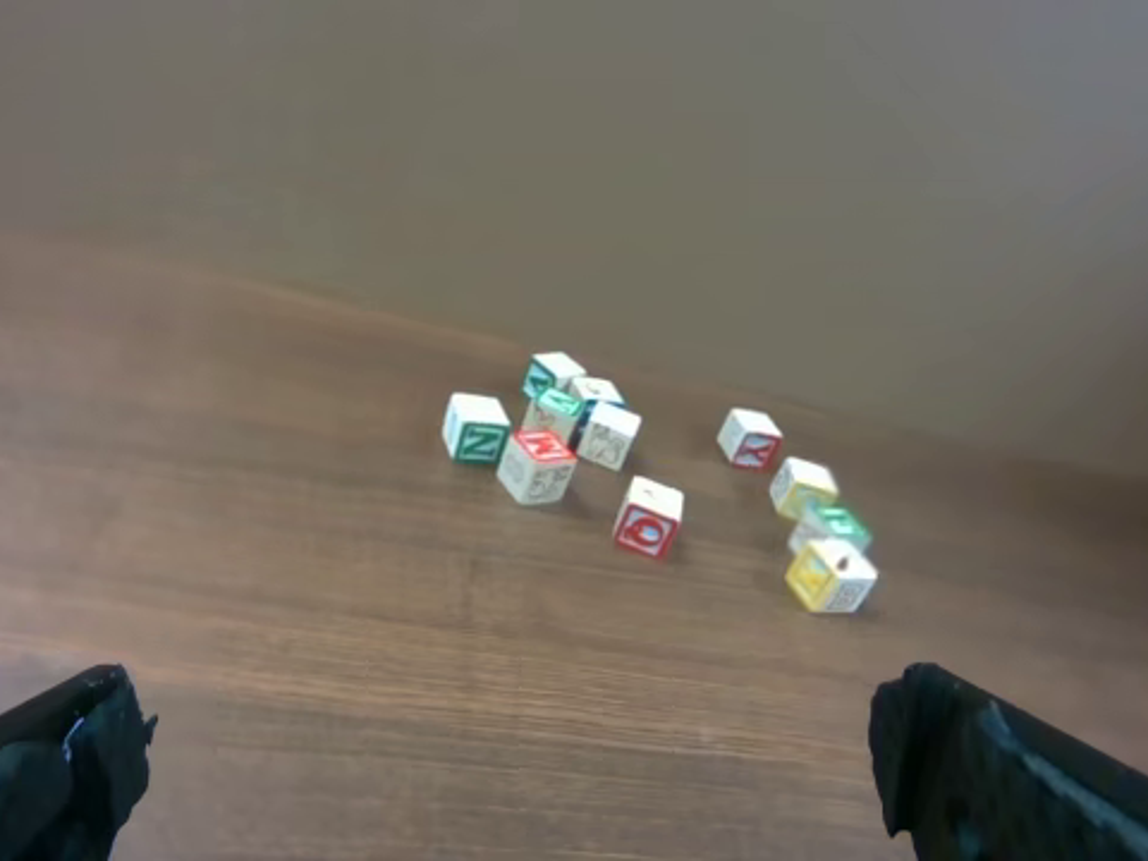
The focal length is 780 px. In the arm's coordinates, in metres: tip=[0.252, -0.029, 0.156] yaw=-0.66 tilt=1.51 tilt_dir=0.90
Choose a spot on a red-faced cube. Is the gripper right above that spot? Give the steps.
Red-faced cube: pixel (649, 517)
Going straight down, the gripper lands: below the picture
Gap right in the picture ≈ 0.112 m
Gap up in the picture ≈ 0.274 m
Picture right, in the arm's axes = (cos(yaw), sin(yaw)) = (cos(-0.66), sin(-0.66)) = (0.790, -0.613)
Picture up, in the arm's axes = (-sin(yaw), cos(yaw)) = (0.613, 0.790)
Move = gap right × picture right + gap up × picture up = 0.112 × (0.790, -0.613) + 0.274 × (0.613, 0.790) = (0.256, 0.148) m
Goal = tip + move = (0.252, -0.029) + (0.256, 0.148) = (0.508, 0.119) m
Length of the move = √(0.256² + 0.148²) = 0.296 m
Lined up (within 0.02 m)? 0.296 ≥ 0.02, so no
